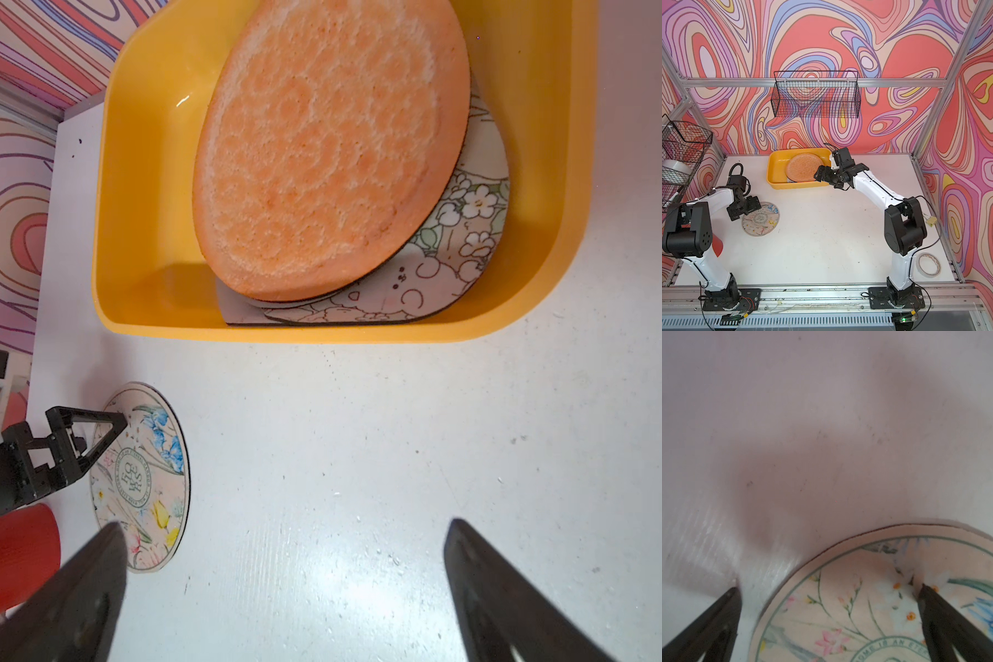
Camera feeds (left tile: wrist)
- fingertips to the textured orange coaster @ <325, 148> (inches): 8.9
